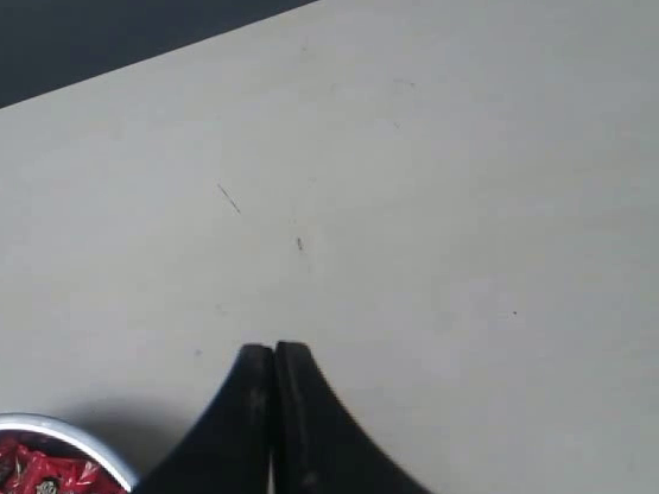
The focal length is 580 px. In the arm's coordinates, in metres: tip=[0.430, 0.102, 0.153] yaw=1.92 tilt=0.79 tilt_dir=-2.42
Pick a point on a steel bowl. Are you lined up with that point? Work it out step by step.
Steel bowl: pixel (54, 437)
Where the gripper would land, going straight down: (397, 428)
Gap right in the picture ≈ -0.161 m
Gap up in the picture ≈ -0.005 m
Picture right, in the arm's axes = (cos(yaw), sin(yaw)) = (cos(1.92), sin(1.92)) = (-0.342, 0.940)
Picture up, in the arm's axes = (-sin(yaw), cos(yaw)) = (-0.940, -0.342)
Move = gap right × picture right + gap up × picture up = -0.161 × (-0.342, 0.940) + (-0.005) × (-0.940, -0.342) = (0.060, -0.150) m
Target = tip + move = (0.430, 0.102) + (0.060, -0.150) = (0.490, -0.048) m
Distance to move = √(0.060² + (-0.150)²) = 0.162 m
Lined up (within 0.02 m)? 0.162 ≥ 0.02, so no
